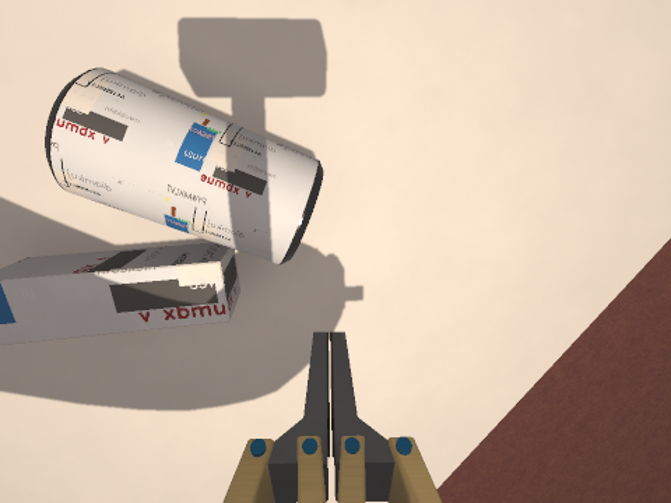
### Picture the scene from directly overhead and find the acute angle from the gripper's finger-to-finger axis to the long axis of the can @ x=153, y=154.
about 23 degrees

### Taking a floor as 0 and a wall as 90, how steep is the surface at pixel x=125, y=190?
about 28 degrees

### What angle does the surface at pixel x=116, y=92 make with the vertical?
about 40 degrees

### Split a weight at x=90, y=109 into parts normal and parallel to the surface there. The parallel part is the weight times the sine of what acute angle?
about 26 degrees

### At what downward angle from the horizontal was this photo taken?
about 71 degrees

